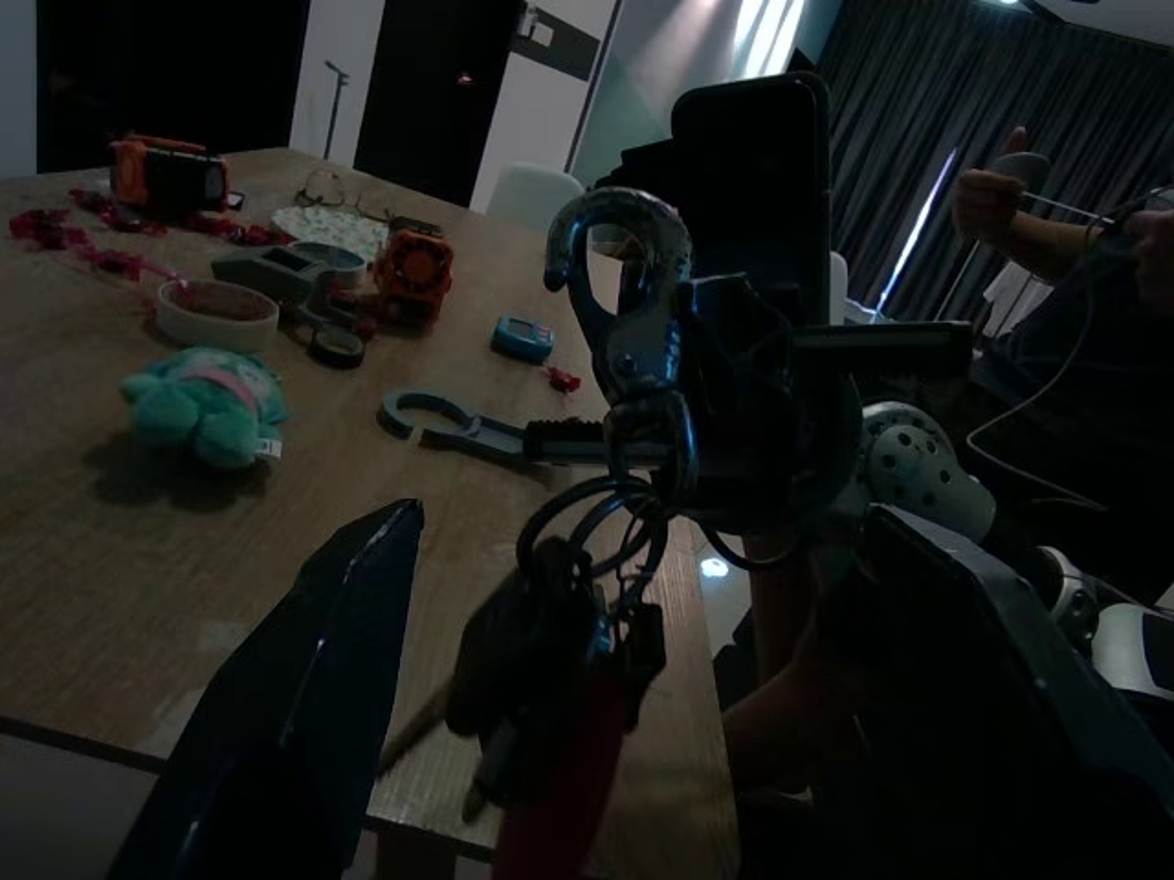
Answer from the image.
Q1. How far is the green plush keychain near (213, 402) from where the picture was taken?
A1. About 371 millimetres

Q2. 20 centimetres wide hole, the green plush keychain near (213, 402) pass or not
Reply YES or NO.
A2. YES

